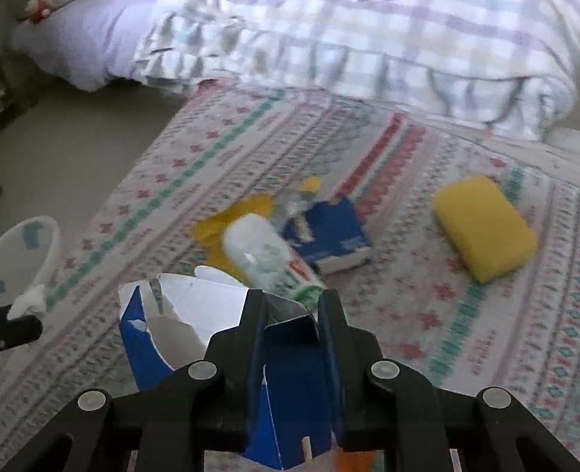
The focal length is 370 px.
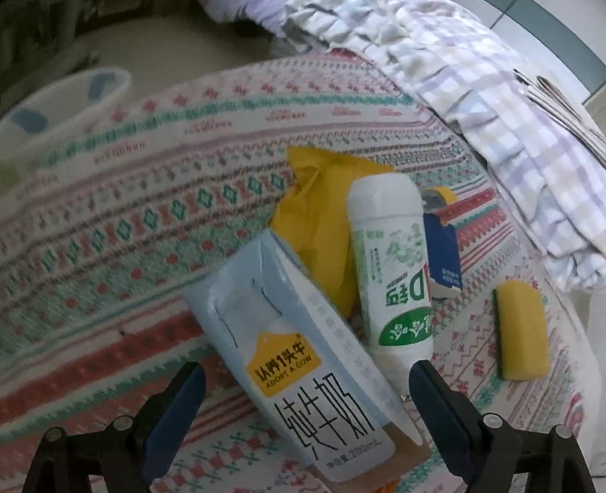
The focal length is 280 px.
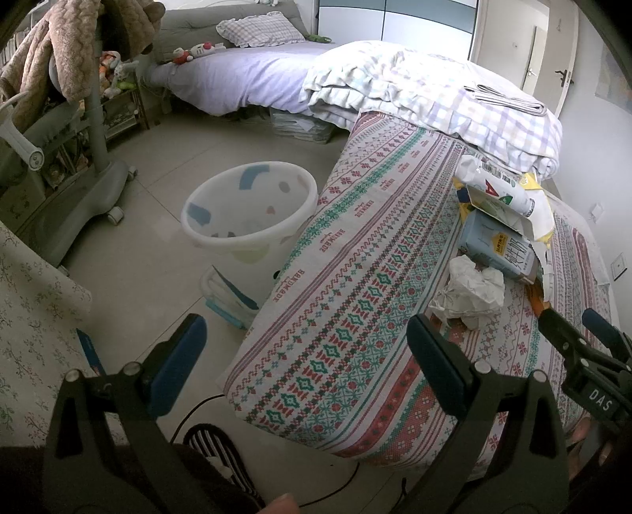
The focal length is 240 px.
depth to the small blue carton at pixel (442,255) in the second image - 17.6 cm.
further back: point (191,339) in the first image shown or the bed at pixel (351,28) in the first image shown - The bed at pixel (351,28) in the first image shown.
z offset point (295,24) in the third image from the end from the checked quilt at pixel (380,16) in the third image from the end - 5.7 cm.
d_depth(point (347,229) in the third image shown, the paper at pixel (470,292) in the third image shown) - 9.6 cm.
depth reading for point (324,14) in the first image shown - 36.5 cm.
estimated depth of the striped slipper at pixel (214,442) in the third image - 32.2 cm.
